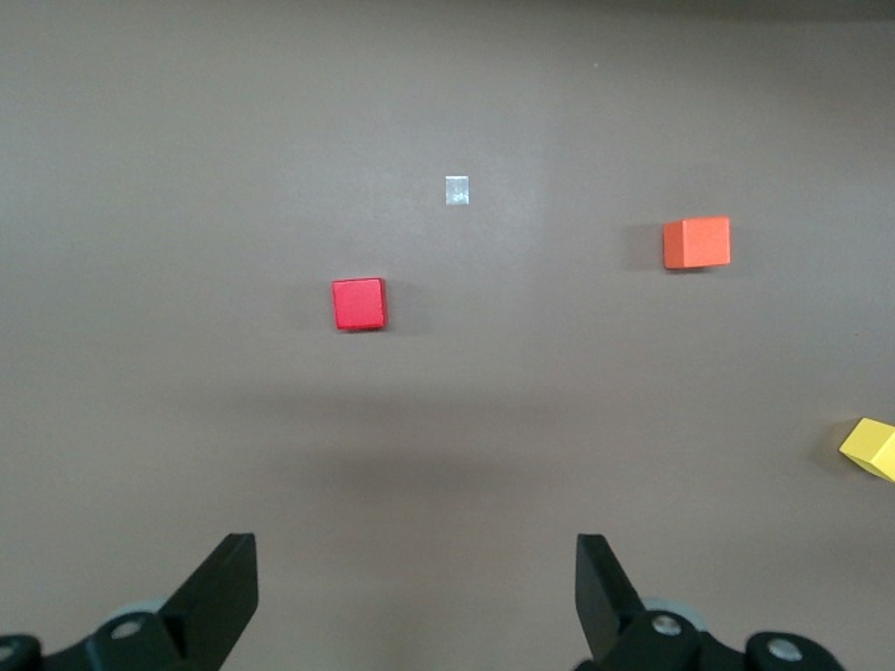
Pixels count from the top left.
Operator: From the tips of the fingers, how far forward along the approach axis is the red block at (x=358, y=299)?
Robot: About 38.0 centimeters.
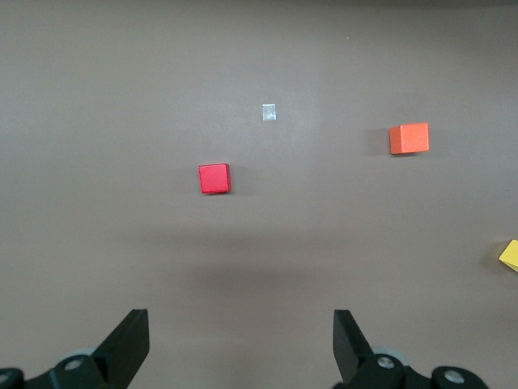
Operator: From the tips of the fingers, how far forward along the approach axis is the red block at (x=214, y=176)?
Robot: About 38.7 centimeters.
